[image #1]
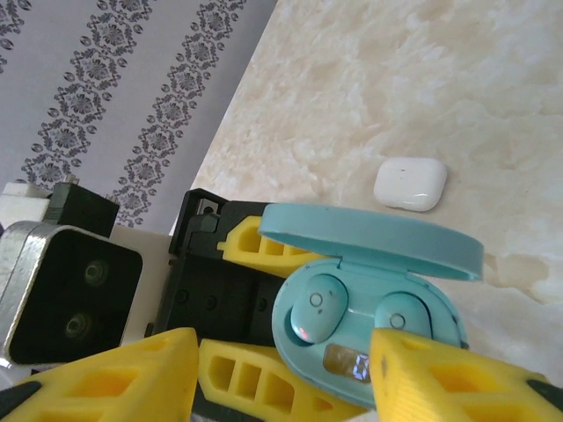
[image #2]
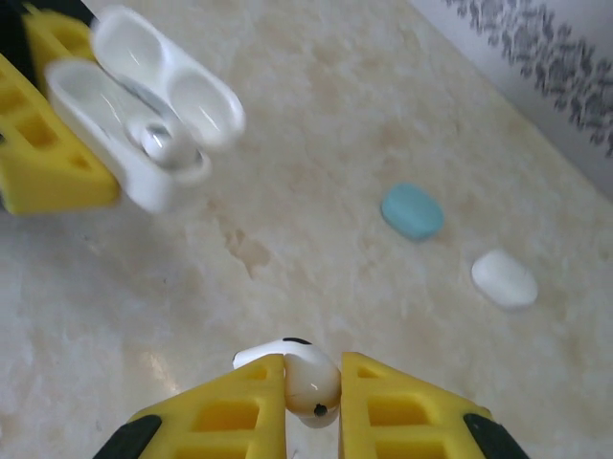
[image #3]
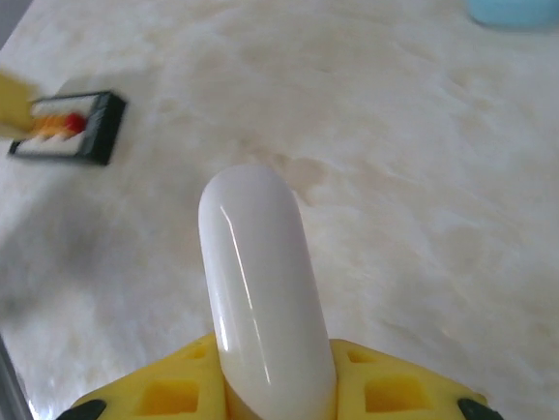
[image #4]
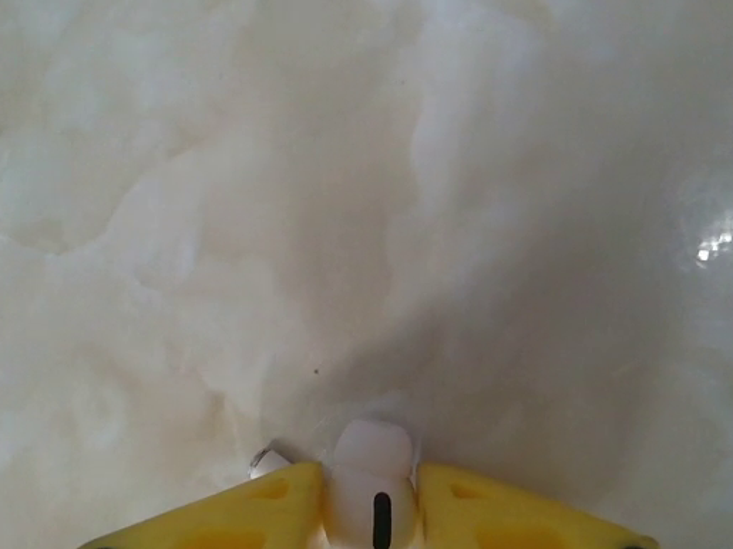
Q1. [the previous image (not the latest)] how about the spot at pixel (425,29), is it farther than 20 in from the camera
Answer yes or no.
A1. No

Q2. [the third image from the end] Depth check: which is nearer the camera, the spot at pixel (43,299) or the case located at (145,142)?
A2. case located at (145,142)

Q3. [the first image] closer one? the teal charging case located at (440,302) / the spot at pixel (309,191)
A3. teal charging case located at (440,302)

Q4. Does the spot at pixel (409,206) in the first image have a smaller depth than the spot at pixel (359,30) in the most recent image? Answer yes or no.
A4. No

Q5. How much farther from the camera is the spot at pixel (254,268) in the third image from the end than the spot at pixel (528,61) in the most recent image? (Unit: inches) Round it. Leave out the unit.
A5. 9

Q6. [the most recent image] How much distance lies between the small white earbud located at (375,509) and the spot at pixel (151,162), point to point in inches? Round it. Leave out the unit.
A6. 3

